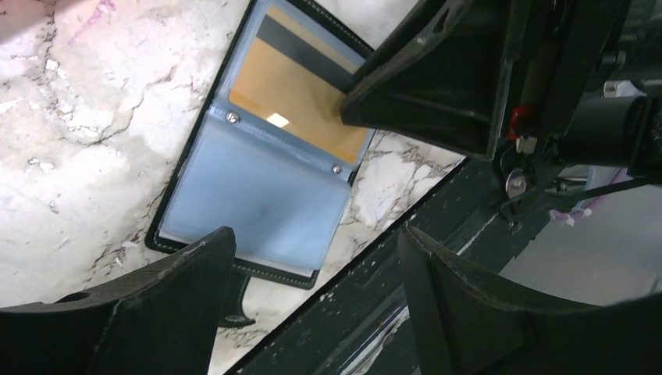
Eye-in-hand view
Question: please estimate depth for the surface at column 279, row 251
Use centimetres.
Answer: 20 centimetres

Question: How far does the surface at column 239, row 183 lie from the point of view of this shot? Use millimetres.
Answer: 180 millimetres

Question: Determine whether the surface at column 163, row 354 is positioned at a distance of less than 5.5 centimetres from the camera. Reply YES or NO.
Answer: NO

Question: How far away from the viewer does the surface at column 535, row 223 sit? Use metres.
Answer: 0.35 metres

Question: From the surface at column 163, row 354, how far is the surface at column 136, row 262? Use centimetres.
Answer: 11 centimetres

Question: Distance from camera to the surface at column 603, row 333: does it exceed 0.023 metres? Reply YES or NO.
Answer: YES

